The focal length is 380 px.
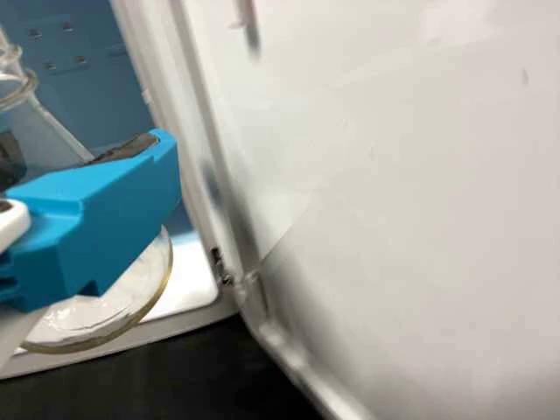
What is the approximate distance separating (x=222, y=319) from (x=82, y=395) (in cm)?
11.0

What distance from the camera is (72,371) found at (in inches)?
11.76

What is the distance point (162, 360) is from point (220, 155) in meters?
0.19

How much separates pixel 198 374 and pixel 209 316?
0.141 ft

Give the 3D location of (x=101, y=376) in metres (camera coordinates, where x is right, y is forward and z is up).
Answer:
(-0.135, 0.291, -0.127)

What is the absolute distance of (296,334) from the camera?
0.21 m

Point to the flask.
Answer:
(97,306)

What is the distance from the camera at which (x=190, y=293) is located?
0.30 metres

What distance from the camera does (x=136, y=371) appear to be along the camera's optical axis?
0.952ft

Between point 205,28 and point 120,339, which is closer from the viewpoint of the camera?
point 205,28

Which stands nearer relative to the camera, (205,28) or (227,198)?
(205,28)

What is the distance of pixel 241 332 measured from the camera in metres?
0.31

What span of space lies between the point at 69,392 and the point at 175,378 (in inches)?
3.09

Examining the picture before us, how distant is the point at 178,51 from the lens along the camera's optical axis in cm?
18.0

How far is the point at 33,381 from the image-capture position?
294mm

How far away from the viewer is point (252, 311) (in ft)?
0.81

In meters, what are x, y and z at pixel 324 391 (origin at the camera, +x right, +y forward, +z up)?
(0.024, 0.208, -0.099)

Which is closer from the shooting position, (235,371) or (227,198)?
(227,198)
